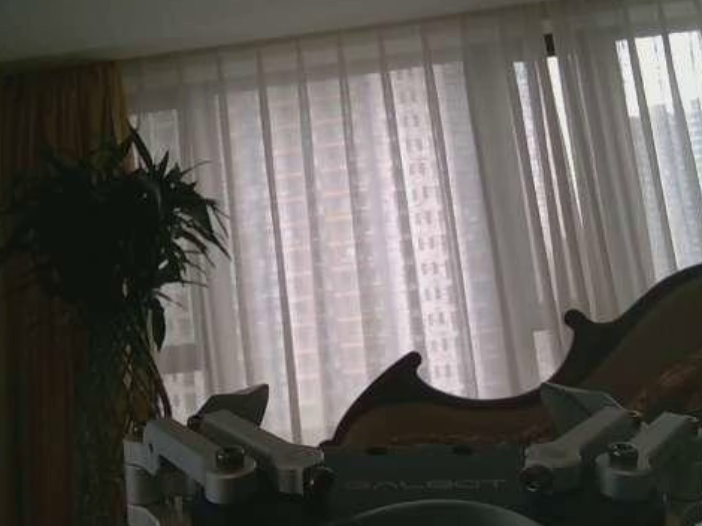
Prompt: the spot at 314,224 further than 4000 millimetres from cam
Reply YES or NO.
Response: NO

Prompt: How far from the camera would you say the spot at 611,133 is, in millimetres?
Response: The camera is 2583 millimetres from the spot at 611,133.

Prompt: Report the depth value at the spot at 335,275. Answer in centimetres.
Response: 260.1 centimetres.

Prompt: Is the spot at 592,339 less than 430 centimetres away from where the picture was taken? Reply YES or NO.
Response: YES

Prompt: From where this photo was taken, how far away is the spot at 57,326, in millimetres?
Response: The spot at 57,326 sits about 2516 millimetres away.

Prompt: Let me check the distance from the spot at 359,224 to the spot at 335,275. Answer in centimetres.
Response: 24.9 centimetres or so.

